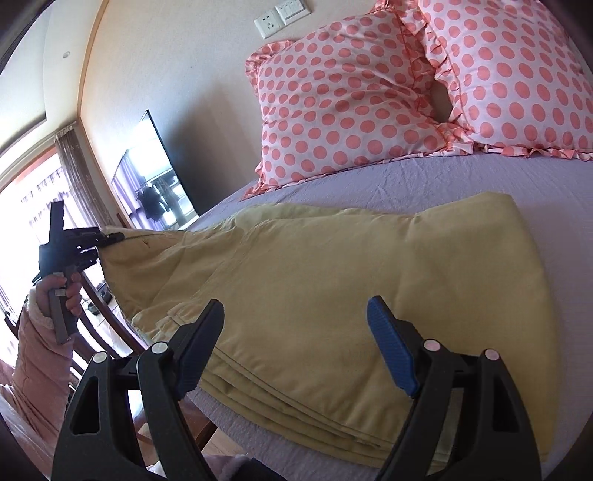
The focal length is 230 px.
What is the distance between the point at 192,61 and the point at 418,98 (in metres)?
0.813

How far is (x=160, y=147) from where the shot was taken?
2.482 ft

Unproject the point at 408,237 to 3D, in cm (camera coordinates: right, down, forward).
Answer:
(8.8, -0.3, 16.4)

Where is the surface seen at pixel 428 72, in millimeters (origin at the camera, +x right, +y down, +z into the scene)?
(278, -355, 321)

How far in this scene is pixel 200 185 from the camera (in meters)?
1.025

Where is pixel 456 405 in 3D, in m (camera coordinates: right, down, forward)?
(0.073, 0.075, 0.064)

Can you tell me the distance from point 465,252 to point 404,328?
8.4cm

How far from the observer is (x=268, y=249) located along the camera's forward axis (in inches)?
9.54

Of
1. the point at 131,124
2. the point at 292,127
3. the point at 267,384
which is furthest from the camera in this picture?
the point at 131,124

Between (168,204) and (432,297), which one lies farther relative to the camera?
(168,204)

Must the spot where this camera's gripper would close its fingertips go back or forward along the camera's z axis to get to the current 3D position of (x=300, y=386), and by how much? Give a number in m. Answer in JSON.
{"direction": "back", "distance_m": 0.023}

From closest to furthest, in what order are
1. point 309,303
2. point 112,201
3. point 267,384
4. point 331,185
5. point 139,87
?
1. point 267,384
2. point 309,303
3. point 331,185
4. point 139,87
5. point 112,201

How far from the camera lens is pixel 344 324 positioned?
0.135 m

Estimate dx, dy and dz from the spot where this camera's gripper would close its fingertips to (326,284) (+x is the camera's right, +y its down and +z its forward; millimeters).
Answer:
(21, -4, 39)

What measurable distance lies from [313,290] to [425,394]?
125mm

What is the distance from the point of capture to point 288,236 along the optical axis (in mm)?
245

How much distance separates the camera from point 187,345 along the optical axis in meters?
0.075

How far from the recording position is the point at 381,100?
36.6 centimetres

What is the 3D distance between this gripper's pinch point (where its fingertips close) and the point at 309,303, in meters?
0.034

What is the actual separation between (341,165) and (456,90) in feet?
0.955

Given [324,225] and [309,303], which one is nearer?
[309,303]

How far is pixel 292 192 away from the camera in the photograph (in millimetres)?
431

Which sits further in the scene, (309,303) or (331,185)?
(331,185)

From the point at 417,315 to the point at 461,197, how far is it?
0.531ft

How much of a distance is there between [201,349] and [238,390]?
55 millimetres

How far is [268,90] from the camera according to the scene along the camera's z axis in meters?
0.493

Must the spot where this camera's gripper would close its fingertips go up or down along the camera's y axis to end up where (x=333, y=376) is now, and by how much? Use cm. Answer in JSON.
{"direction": "down", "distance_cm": 3.6}
